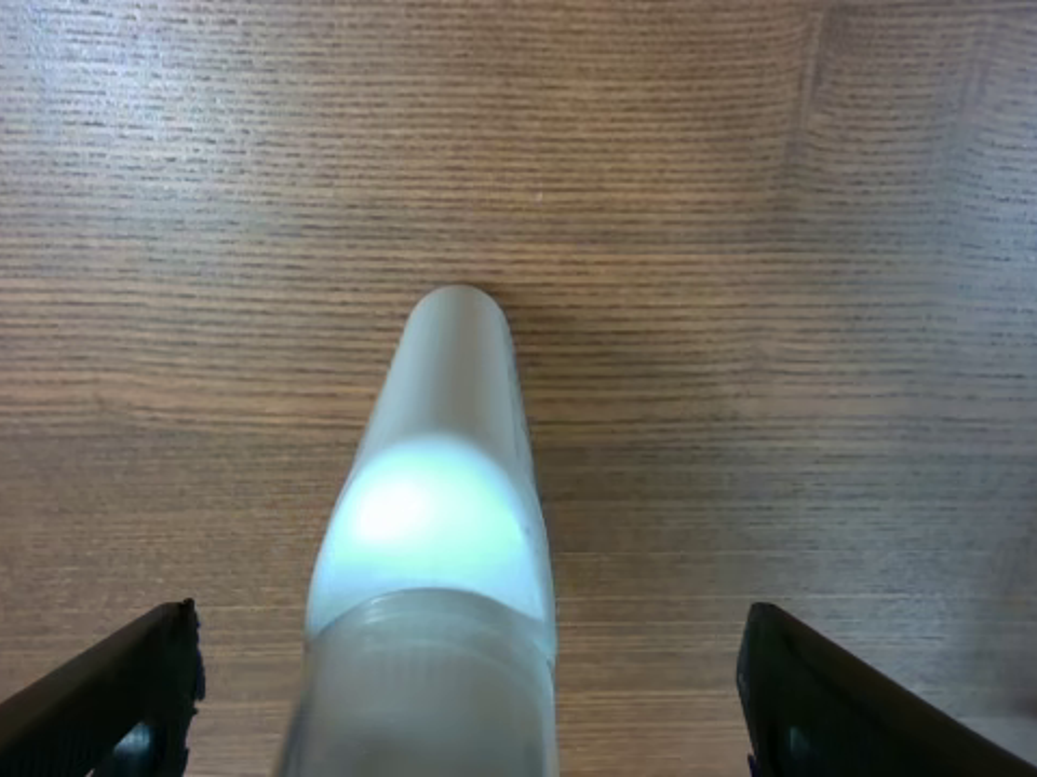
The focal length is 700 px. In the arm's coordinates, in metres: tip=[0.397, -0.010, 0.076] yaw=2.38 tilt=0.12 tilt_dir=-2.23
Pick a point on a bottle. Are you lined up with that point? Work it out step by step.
Bottle: at (426, 702)
Going straight down, the gripper lands at: (477, 409)
Gap right in the image ≈ -0.003 m
Gap up in the image ≈ 0.012 m (measured in the arm's xy plane; from this camera angle, the point appears below the landing spot)
Image right, in the arm's axes = (cos(yaw), sin(yaw)) = (cos(2.38), sin(2.38)) = (-0.724, 0.690)
Image up, in the arm's axes = (-sin(yaw), cos(yaw)) = (-0.690, -0.724)
Move = gap right · image right + gap up · image up = -0.003 · (-0.724, 0.690) + 0.012 · (-0.690, -0.724) = (-0.006, -0.011) m
Target = tip + move = (0.397, -0.010) + (-0.006, -0.011) = (0.391, -0.021) m
Distance to move = √((-0.006)² + (-0.011)²) = 0.013 m
Lined up (within 0.02 m)? 0.013 < 0.02, so yes
